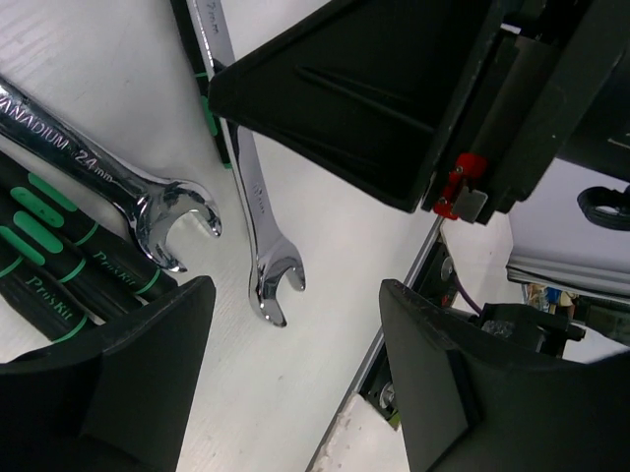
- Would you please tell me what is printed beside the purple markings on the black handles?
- The markings are green, not purple; the print reads "Pro'sKit".
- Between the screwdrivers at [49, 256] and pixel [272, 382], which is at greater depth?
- Pixel [272, 382], I'd say.
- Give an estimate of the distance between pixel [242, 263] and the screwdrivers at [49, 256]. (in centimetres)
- About 10.6 cm apart.
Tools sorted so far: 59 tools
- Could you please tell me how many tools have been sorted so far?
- 59 tools
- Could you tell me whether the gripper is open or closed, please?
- The gripper is open.
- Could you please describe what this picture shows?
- Black gripper fingers are seen above a pale surface holding two shiny silver wrenches and several black-and-green tool handles.
